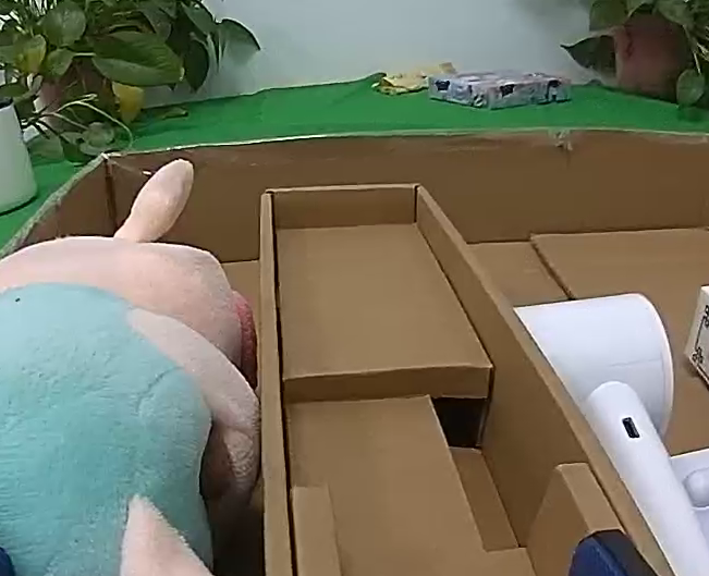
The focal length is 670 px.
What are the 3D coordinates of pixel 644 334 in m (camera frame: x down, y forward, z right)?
(0.013, 0.191, 0.089)

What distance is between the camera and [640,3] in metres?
0.82

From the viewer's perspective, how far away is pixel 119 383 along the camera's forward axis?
10.8cm

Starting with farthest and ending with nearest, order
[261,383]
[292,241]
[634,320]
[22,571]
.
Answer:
1. [292,241]
2. [634,320]
3. [261,383]
4. [22,571]

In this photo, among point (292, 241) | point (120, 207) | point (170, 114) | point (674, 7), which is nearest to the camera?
point (292, 241)

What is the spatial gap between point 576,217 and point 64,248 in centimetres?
32.6

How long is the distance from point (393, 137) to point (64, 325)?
29.1 centimetres

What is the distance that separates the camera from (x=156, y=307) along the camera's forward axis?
15.0cm

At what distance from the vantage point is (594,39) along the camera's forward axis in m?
1.07

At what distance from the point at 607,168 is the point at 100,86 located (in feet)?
2.29

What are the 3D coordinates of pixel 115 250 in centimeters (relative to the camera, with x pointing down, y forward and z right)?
(-1.0, 16.0, -5.9)

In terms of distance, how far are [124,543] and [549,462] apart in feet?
0.35

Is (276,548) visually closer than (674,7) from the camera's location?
Yes

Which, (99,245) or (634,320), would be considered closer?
(99,245)

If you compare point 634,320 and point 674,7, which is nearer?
point 634,320

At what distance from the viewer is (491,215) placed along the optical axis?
0.40 m

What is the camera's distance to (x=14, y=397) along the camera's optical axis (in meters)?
0.10

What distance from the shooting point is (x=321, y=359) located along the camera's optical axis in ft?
0.66

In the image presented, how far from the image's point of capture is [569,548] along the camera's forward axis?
0.413ft

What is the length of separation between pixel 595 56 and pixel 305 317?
3.494ft

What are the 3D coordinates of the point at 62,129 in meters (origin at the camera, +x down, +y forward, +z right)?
(-0.223, 0.829, -0.390)

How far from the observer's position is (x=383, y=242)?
11.16 inches

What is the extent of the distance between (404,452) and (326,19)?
104.2 centimetres
